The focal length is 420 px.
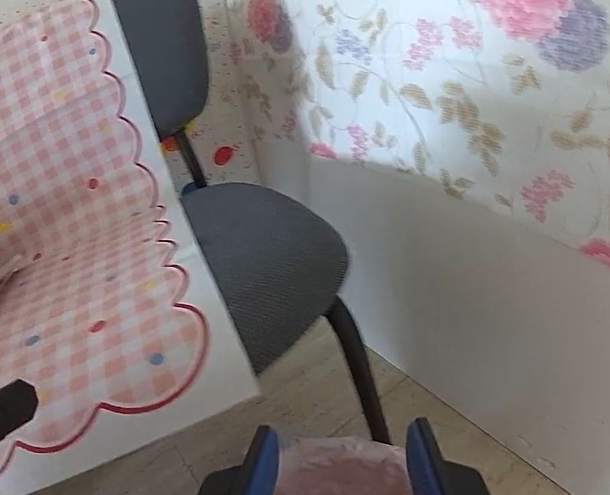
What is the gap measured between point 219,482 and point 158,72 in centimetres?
54.6

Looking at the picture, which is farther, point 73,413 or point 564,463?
point 564,463

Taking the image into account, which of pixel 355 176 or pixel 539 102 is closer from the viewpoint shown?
pixel 539 102

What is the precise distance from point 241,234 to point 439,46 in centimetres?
31.8

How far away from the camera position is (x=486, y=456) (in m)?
0.60

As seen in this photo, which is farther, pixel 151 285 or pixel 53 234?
pixel 53 234

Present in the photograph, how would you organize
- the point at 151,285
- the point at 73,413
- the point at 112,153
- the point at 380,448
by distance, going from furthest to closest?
the point at 112,153
the point at 380,448
the point at 151,285
the point at 73,413

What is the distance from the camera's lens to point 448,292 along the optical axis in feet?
1.95

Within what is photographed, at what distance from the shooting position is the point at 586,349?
1.337 ft

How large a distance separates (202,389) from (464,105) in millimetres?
411

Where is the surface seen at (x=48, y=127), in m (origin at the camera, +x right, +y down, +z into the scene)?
(-0.339, -0.178, 0.466)

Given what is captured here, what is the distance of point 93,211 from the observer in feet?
1.72

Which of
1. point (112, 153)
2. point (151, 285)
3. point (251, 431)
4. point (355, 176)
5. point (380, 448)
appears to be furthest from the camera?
point (251, 431)

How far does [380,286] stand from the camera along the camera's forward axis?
74.0cm

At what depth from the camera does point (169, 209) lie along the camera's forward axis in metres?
0.50

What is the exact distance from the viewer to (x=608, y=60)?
0.28 m

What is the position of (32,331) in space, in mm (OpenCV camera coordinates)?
(-247, 61, 313)

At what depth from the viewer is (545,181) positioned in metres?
0.39

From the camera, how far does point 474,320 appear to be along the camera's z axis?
1.855ft

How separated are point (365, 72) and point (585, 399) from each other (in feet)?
1.76

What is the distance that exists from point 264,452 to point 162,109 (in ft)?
1.72

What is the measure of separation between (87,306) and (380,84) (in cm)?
45.2

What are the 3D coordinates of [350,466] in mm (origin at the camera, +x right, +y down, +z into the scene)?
(45, 223, 384)
